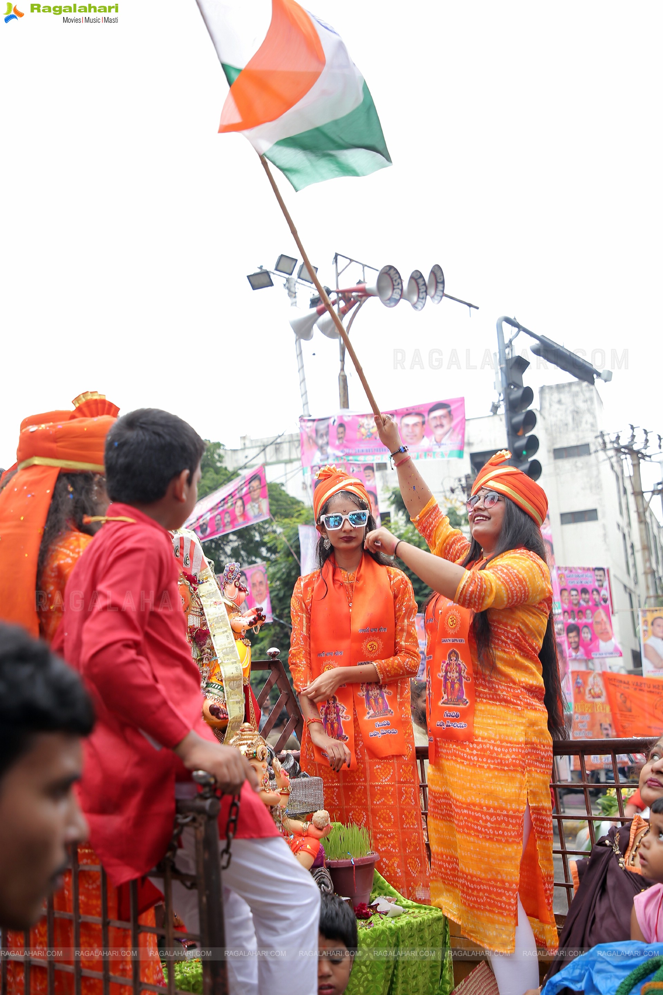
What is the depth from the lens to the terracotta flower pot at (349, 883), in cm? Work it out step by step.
Opposite edges: (353, 858), (353, 907)
Physical size across the view ≈ 19.5 cm
Size in the image = 907 - 858 = 49 px
Focal length ≈ 790 px
Depth = focal length · physical size / size in the image = 790 · 19.5 / 49 = 314.4 cm
